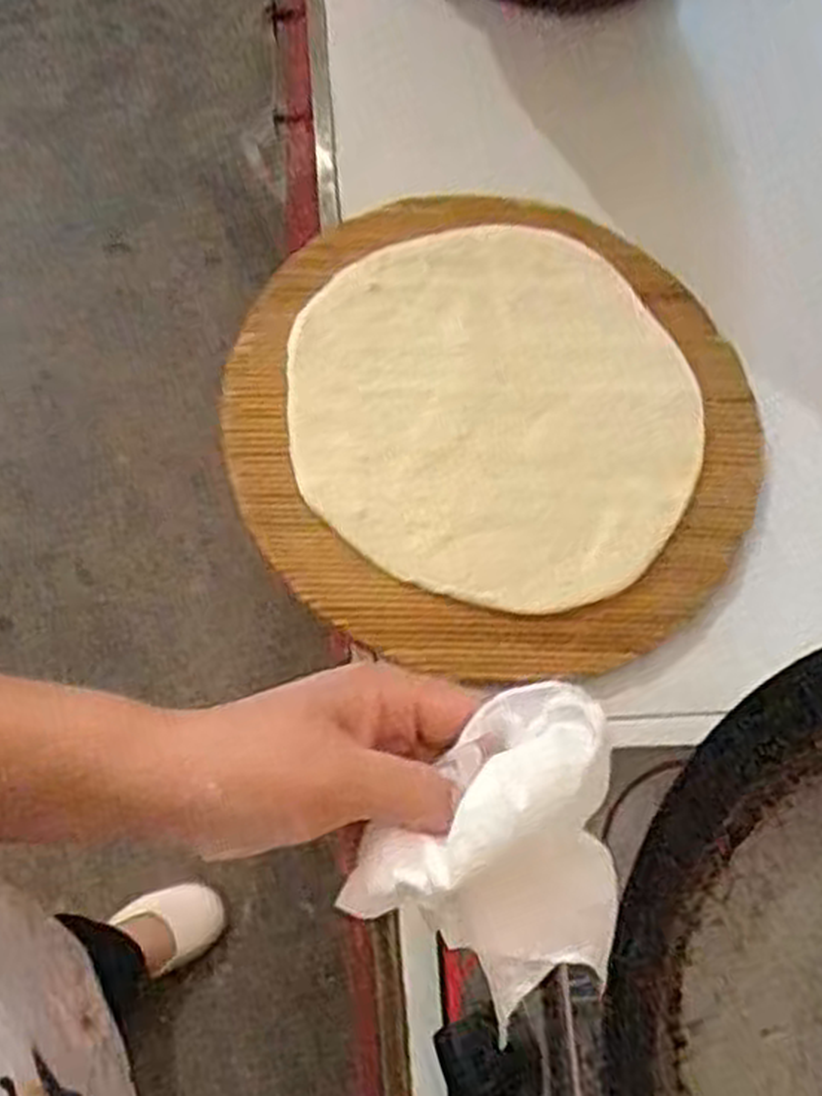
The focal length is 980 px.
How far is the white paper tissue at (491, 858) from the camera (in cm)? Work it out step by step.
Edge pixels: (572, 683), (374, 919)
Actual size ≈ 10.0 cm
Apparent size = √((572 − 374)² + (919 − 683)²) = 308 px
Distance from the camera = focal length × actual size ÷ apparent size = 980 × 10.0 ÷ 308 = 31.8 cm
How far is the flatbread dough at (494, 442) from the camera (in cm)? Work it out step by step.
Edge pixels: (286, 419), (705, 419)
Actual size ≈ 28.8 cm
Apparent size = 705 − 286 = 419 px
Distance from the camera = focal length × actual size ÷ apparent size = 980 × 28.8 ÷ 419 = 67.4 cm
